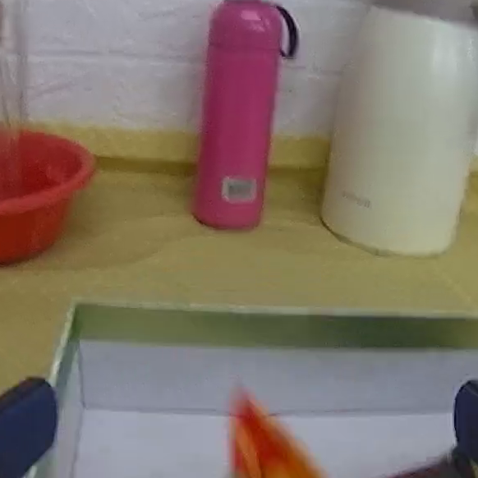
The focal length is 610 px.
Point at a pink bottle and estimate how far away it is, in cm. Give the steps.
Position in the image: (244, 52)
Opposite edges: (202, 109), (272, 117)
Apparent size = √((272 − 202)² + (117 − 109)²) = 70 px
Actual size ≈ 6.0 cm
Distance from the camera = focal length × actual size ÷ apparent size = 610 × 6.0 ÷ 70 = 52.3 cm
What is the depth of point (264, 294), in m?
0.452
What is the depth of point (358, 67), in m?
0.511
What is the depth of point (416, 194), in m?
0.519
